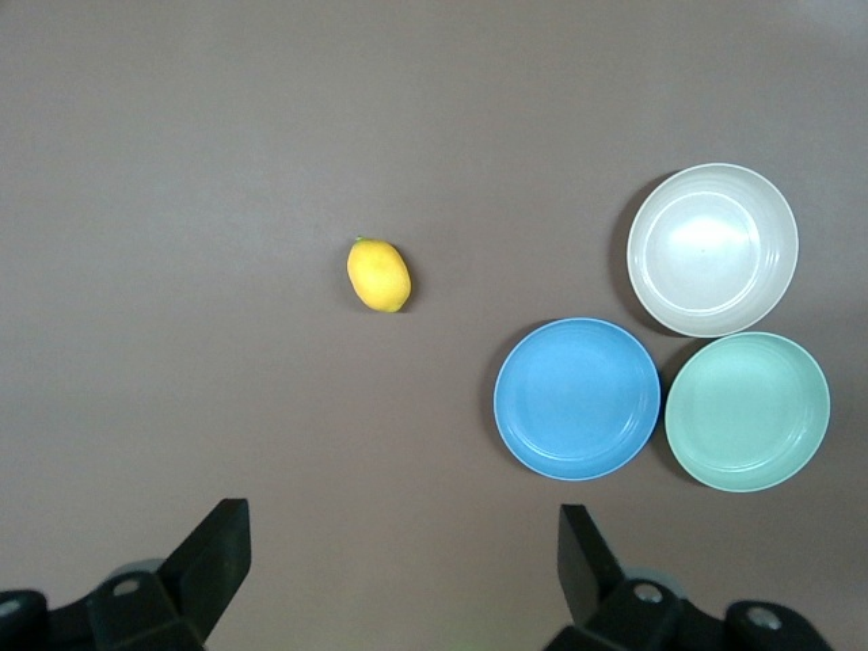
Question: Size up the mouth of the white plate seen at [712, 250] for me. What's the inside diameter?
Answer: 18 centimetres

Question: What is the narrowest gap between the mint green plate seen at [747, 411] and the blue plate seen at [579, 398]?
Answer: 1 centimetre

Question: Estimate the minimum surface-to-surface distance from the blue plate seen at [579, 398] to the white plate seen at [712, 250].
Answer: 4 centimetres

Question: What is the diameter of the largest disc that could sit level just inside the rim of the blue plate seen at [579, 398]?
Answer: 19 centimetres

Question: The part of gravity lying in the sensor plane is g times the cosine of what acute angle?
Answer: 83 degrees

